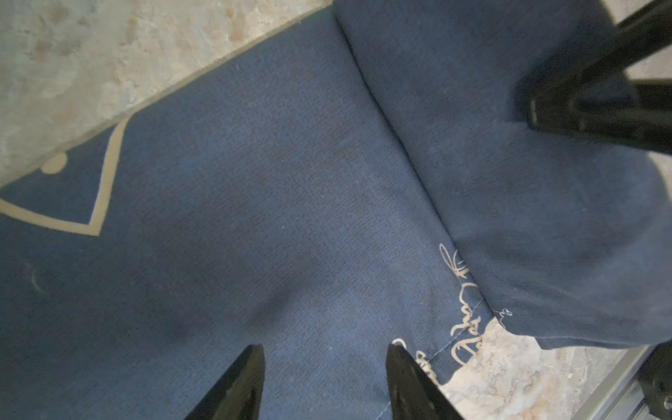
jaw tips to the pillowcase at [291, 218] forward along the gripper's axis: 5.7 centimetres.
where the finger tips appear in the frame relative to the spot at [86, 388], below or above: Above.
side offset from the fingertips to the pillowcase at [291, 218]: 2.2 centimetres left.
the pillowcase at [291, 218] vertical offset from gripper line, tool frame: 2.6 centimetres up.
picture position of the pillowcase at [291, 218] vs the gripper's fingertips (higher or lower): Higher.
